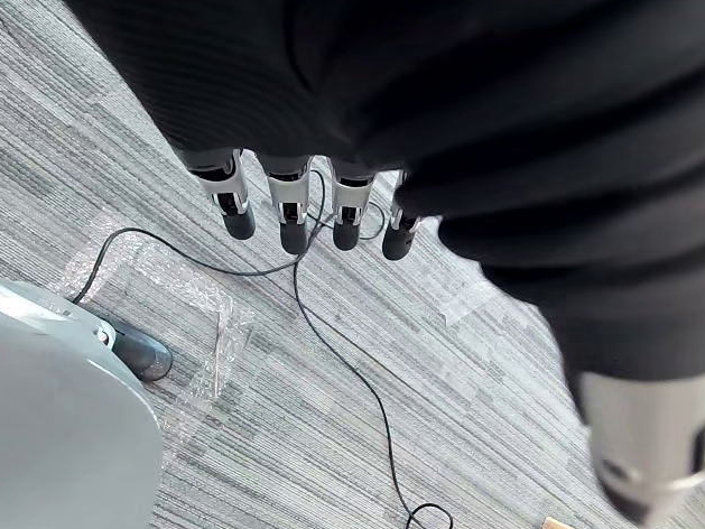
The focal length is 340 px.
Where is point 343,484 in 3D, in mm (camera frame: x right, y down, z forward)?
(-19, 440, 661)

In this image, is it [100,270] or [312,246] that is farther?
[312,246]

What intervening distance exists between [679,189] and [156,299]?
63.4 cm

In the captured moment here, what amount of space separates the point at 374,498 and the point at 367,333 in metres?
0.339

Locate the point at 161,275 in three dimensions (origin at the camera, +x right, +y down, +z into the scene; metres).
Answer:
(-0.317, 0.018, 0.565)

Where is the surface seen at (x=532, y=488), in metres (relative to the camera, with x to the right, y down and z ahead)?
(0.479, 0.595, 0.871)

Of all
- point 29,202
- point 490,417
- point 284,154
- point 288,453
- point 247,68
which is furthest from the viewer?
point 490,417

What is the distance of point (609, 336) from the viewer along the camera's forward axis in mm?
64

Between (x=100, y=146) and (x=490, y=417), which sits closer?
(x=100, y=146)

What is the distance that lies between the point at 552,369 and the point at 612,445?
1.031m

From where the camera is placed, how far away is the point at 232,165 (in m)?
0.116

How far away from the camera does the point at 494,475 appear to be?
820 millimetres

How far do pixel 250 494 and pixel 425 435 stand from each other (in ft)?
1.245

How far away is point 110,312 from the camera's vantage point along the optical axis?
530mm

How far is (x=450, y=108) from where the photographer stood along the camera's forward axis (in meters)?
0.054

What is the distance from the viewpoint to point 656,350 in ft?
0.200

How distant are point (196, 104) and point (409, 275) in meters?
0.714

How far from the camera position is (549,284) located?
0.214 ft

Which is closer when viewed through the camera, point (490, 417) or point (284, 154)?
point (284, 154)

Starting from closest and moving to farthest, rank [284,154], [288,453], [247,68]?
1. [247,68]
2. [284,154]
3. [288,453]

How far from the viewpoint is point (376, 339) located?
0.718 metres

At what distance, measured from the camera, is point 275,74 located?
62 millimetres
